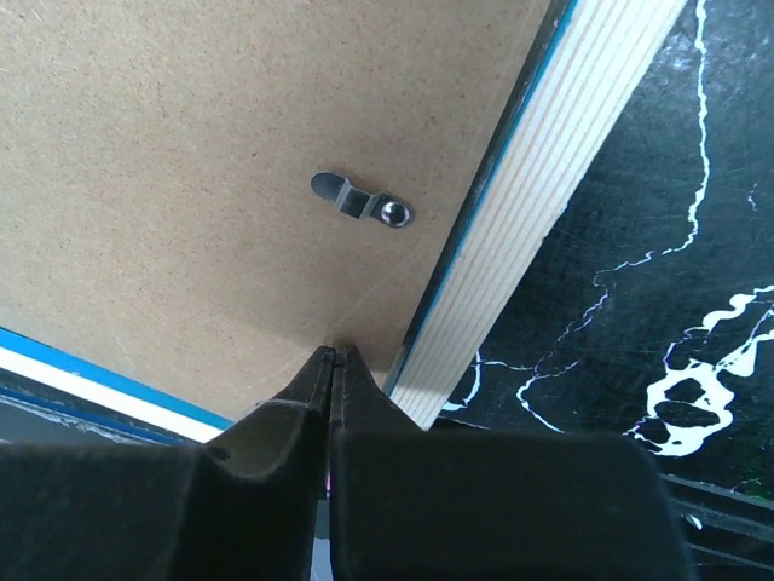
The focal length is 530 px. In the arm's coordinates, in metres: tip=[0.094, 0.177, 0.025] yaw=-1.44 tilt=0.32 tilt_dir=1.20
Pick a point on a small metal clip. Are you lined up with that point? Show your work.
Small metal clip: at (357, 202)
Where the gripper would land: (337, 345)
Gap right in the image ≈ 0.007 m
Gap up in the image ≈ 0.051 m
Image right, in the arm's axes = (cos(yaw), sin(yaw)) = (cos(-1.44), sin(-1.44)) = (0.130, -0.991)
Image up, in the arm's axes = (-sin(yaw), cos(yaw)) = (0.991, 0.130)
Move = gap right · image right + gap up · image up = 0.007 · (0.130, -0.991) + 0.051 · (0.991, 0.130) = (0.051, 0.000) m
Goal = tip + move = (0.094, 0.177) + (0.051, 0.000) = (0.145, 0.177) m
Distance to move = √(0.051² + 0.000²) = 0.051 m
Lined up (within 0.02 m)? 0.051 ≥ 0.02, so no
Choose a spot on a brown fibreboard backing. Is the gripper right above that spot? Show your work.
Brown fibreboard backing: at (90, 144)
Where the gripper would land: (337, 345)
Gap right in the image ≈ -0.060 m
Gap up in the image ≈ 0.056 m
Image right, in the arm's axes = (cos(yaw), sin(yaw)) = (cos(-1.44), sin(-1.44)) = (0.130, -0.991)
Image up, in the arm's axes = (-sin(yaw), cos(yaw)) = (0.991, 0.130)
Move = gap right · image right + gap up · image up = -0.060 · (0.130, -0.991) + 0.056 · (0.991, 0.130) = (0.048, 0.067) m
Goal = tip + move = (0.094, 0.177) + (0.048, 0.067) = (0.142, 0.244) m
Distance to move = √(0.048² + 0.067²) = 0.082 m
Lined up (within 0.02 m)? 0.082 ≥ 0.02, so no
